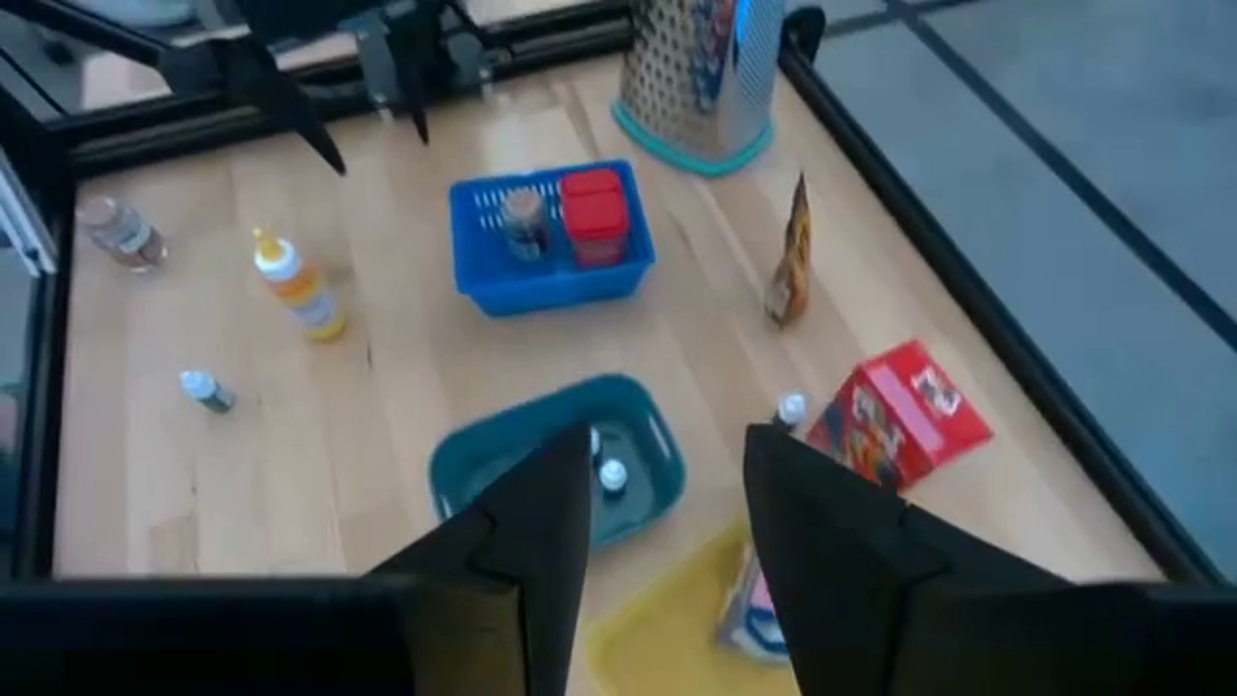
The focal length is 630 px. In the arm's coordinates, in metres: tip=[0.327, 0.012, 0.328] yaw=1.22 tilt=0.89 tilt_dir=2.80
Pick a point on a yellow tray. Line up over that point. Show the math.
Yellow tray: at (654, 654)
Where the gripper would land: (643, 642)
Error right in the picture ≈ 0.007 m
Error up in the picture ≈ -0.007 m
Picture right, in the arm's axes = (cos(yaw), sin(yaw)) = (cos(1.22), sin(1.22)) = (0.344, 0.939)
Picture up, in the arm's axes = (-sin(yaw), cos(yaw)) = (-0.939, 0.344)
Move = error right × picture right + error up × picture up = 0.007 × (0.344, 0.939) + (-0.007) × (-0.939, 0.344) = (0.009, 0.004) m
Target = tip + move = (0.327, 0.012) + (0.009, 0.004) = (0.336, 0.016) m
Length of the move = √(0.009² + 0.004²) = 0.010 m
Lined up already (within 0.02 m)? 0.010 < 0.02, so yes
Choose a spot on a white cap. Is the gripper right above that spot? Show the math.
White cap: at (611, 474)
Where the gripper would land: (643, 642)
Error right in the picture ≈ -0.020 m
Error up in the picture ≈ 0.099 m
Picture right, in the arm's axes = (cos(yaw), sin(yaw)) = (cos(1.22), sin(1.22)) = (0.344, 0.939)
Picture up, in the arm's axes = (-sin(yaw), cos(yaw)) = (-0.939, 0.344)
Move = error right × picture right + error up × picture up = -0.020 × (0.344, 0.939) + 0.099 × (-0.939, 0.344) = (-0.100, 0.015) m
Target = tip + move = (0.327, 0.012) + (-0.100, 0.015) = (0.227, 0.027) m
Length of the move = √((-0.100)² + 0.015²) = 0.101 m
Lined up (within 0.02 m)? 0.101 ≥ 0.02, so no
